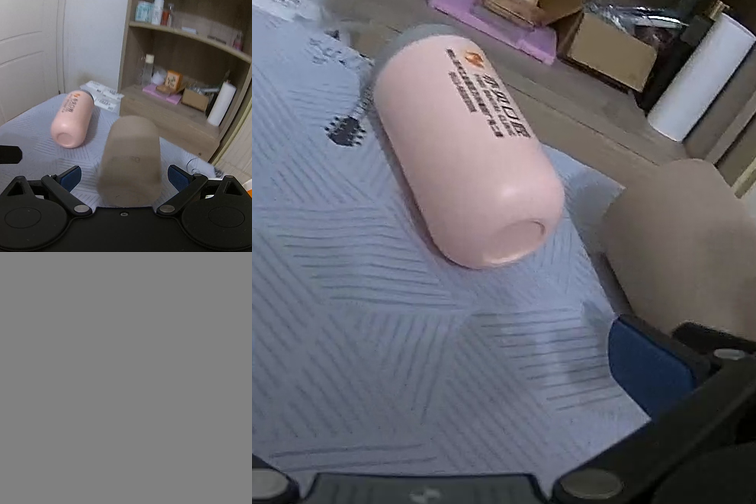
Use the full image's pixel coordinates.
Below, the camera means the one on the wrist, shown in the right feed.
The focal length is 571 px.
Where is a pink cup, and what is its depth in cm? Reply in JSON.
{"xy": [466, 151], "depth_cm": 22.6}
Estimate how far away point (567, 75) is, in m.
0.693
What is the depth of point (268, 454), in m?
0.153
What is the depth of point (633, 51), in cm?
69.3
